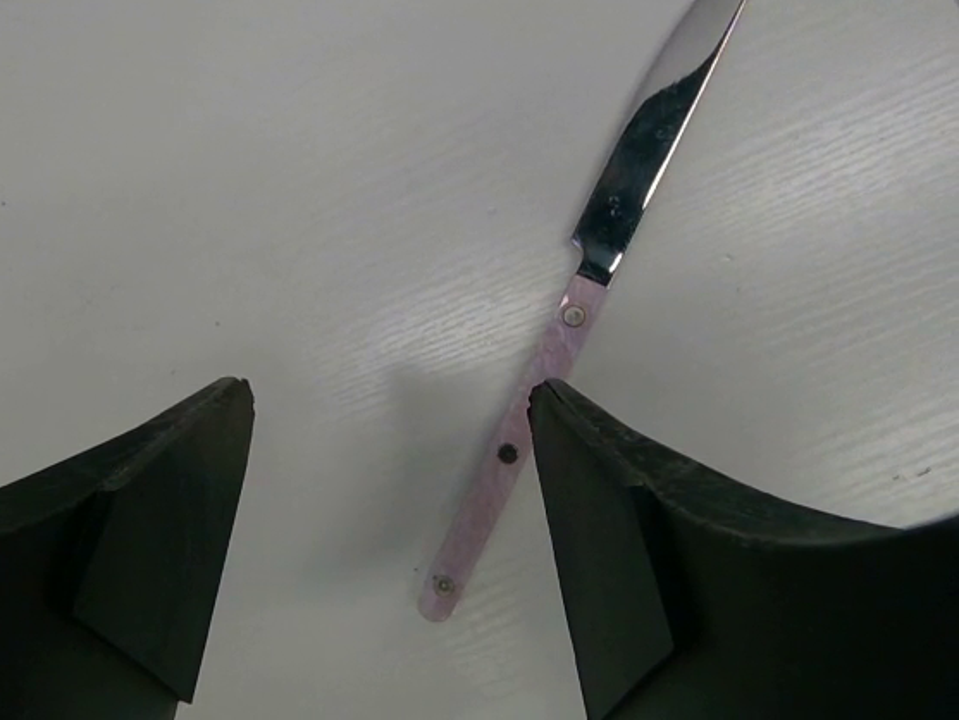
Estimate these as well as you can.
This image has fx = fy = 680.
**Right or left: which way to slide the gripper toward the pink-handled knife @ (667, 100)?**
Right.

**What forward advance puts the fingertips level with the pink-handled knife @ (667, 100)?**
9.8 cm.

